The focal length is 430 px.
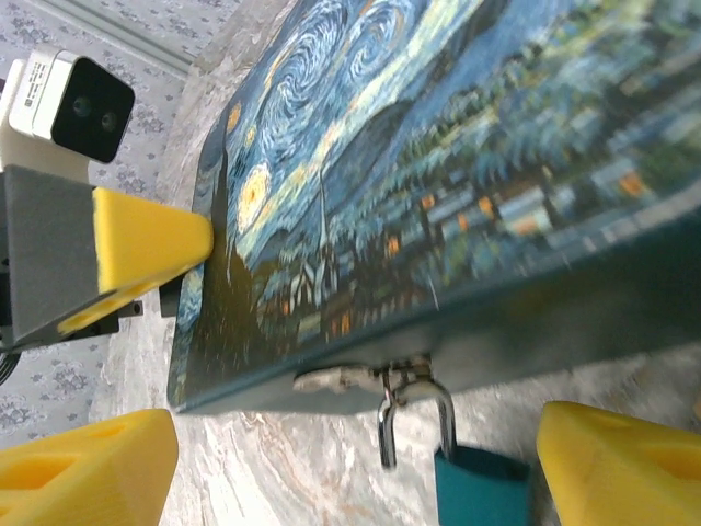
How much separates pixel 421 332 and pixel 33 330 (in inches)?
5.24

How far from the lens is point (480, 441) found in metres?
0.135

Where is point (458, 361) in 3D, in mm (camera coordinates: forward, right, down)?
(98, 24, 22)

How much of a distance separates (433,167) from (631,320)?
0.045m

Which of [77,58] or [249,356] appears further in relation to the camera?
[77,58]

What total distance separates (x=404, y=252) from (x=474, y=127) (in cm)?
2.4

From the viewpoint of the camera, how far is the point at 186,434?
1.076 ft

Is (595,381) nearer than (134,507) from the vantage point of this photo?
No

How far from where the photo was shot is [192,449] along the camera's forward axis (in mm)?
311

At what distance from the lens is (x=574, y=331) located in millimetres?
81

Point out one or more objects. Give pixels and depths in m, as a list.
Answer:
- starry-night box (459, 143): 0.072 m
- teal padlock (482, 488): 0.106 m

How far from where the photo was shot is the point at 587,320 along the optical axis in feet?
0.246

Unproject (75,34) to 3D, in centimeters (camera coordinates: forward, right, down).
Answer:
(69.6, -45.6, -37.7)

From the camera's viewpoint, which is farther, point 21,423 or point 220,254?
point 21,423

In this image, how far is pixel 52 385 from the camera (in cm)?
68.4

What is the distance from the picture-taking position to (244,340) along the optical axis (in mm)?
117

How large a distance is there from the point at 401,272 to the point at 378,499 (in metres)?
0.123

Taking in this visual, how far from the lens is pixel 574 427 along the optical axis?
0.080 meters
